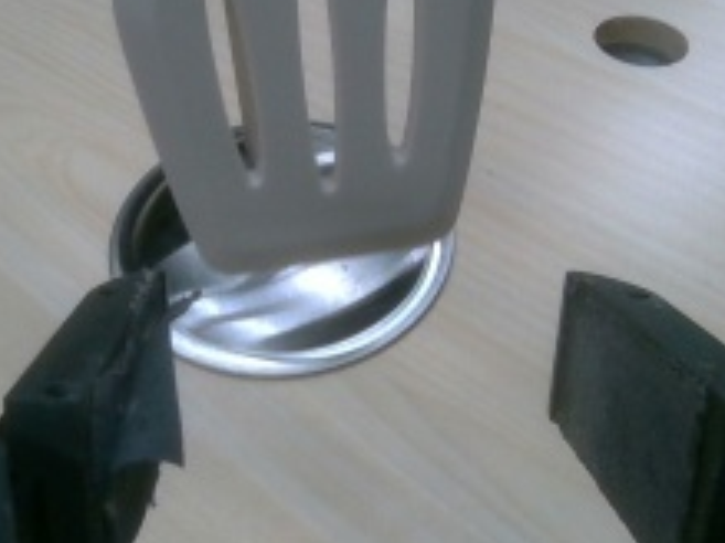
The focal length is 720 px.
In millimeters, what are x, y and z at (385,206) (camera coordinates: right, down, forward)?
(5, -15, 165)

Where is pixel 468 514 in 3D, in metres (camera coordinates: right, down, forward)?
(0.034, 0.080, 0.240)

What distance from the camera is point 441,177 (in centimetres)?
16.5

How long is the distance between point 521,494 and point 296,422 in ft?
0.264

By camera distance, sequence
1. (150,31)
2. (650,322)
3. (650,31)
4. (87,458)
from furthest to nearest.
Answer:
(650,31) → (150,31) → (650,322) → (87,458)

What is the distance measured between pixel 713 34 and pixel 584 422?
1.285 ft

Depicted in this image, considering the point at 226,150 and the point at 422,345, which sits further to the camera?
the point at 422,345

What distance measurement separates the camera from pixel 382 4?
0.467 feet

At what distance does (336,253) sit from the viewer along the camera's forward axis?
0.169 metres

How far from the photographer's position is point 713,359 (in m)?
0.079

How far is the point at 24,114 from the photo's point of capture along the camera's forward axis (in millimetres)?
360

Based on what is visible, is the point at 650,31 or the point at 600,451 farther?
the point at 650,31

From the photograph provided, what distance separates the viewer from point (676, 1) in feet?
1.445

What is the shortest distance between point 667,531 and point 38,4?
0.458m

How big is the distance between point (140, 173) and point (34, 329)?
3.67 inches

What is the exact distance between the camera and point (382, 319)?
283 mm

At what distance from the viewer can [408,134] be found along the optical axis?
16.2 centimetres
